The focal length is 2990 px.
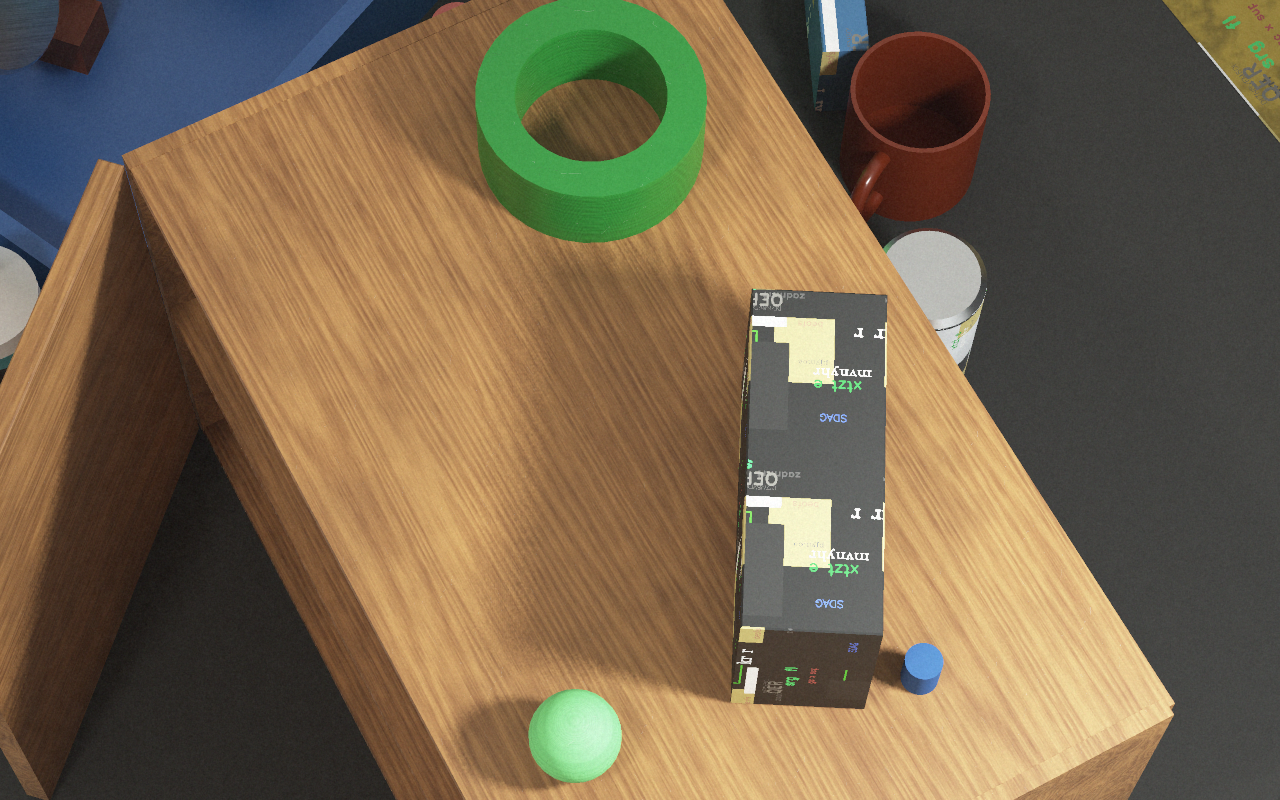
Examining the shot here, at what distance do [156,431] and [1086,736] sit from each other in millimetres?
598

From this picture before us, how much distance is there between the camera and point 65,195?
1.88 meters

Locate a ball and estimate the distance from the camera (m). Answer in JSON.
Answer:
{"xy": [575, 736], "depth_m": 1.348}

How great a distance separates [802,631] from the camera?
1309mm

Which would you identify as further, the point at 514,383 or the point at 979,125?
the point at 979,125

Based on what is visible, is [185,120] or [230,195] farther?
[185,120]

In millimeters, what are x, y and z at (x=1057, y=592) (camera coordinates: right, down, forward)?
(199, 92, 1426)

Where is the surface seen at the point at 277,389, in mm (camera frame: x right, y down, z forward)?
(-178, -5, 1464)

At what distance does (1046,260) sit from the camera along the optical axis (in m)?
1.87

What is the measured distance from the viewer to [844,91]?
74.43 inches

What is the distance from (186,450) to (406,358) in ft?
1.19

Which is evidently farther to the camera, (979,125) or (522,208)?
(979,125)

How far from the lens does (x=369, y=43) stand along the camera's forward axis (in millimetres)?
1888

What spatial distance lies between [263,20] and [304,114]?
0.42 m

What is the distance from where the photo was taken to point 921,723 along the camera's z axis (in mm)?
1397

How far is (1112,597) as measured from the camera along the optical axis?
5.824 feet

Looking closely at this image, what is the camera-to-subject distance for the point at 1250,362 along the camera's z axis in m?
1.84

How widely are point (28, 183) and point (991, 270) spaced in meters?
0.61

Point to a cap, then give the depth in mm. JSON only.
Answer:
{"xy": [921, 668], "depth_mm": 1385}
